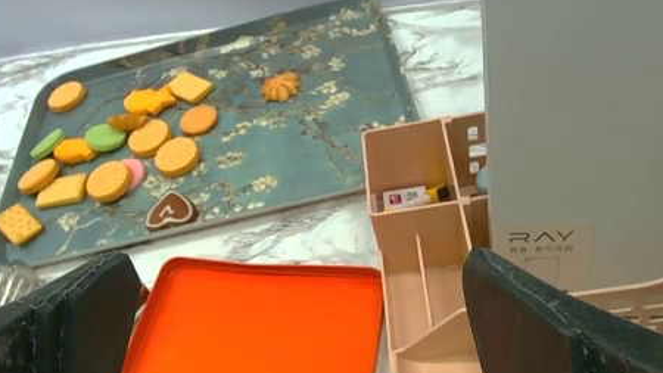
Input: Is 100 centimetres more than the distance from the fingertips to the tray seen at column 271, row 157? Yes or no?
Output: yes
